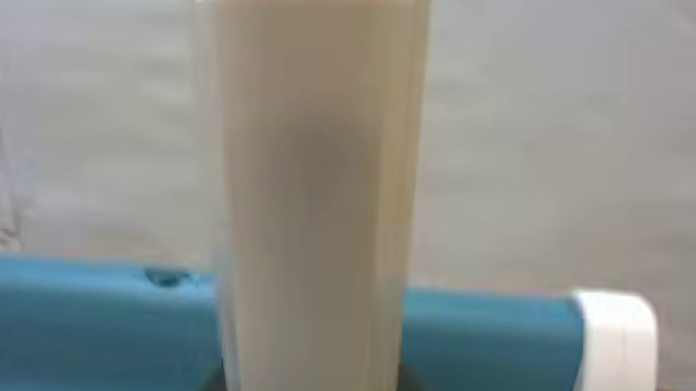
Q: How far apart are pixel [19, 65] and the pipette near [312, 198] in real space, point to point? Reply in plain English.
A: 18.5 inches
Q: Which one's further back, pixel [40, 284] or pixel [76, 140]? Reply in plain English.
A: Pixel [76, 140] is the more distant one.
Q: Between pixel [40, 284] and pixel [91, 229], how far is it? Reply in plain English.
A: Somewhere around 13.9 inches.
